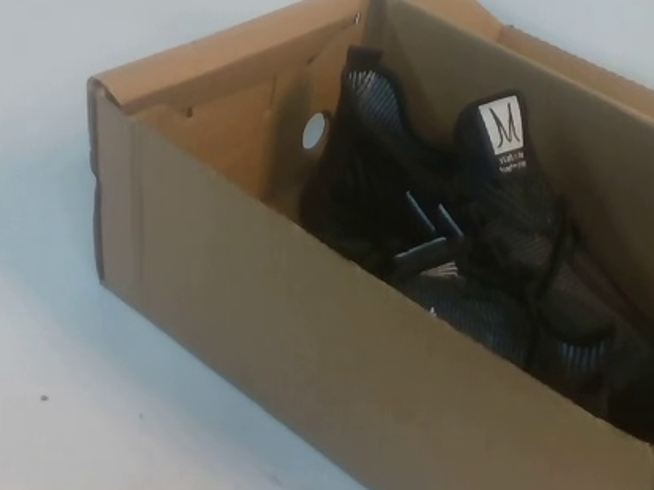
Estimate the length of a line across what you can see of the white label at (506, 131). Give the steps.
Real size ≈ 2.8 cm
Edges: (496, 100), (513, 150)
Apparent size = sqrt((513 - 496)^2 + (150 - 100)^2) = 53 px
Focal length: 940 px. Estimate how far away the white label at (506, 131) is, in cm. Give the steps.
Distance = focal length * real size / apparent size = 940 * 2.8 / 53 = 49.7 cm
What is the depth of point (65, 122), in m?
0.633
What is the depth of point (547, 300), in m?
0.478
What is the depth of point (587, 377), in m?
0.444
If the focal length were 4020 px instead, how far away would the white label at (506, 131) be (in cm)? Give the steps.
Distance = focal length * real size / apparent size = 4020 * 2.8 / 53 = 212.4 cm
